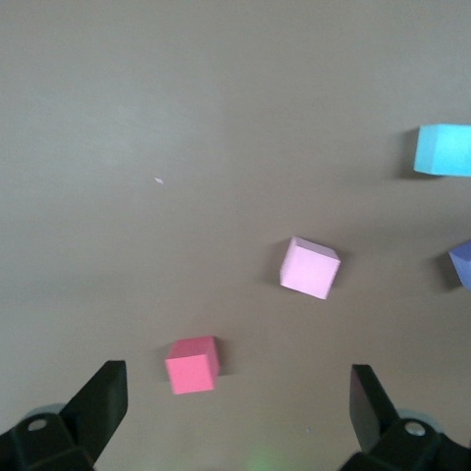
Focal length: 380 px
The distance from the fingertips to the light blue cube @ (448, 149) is 42.8 cm.
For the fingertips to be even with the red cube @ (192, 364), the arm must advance 37.9 cm.
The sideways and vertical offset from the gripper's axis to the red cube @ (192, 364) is 9.3 cm to the left and 15.4 cm down.
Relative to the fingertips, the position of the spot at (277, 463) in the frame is lower.
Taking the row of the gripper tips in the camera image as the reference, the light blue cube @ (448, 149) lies above it.
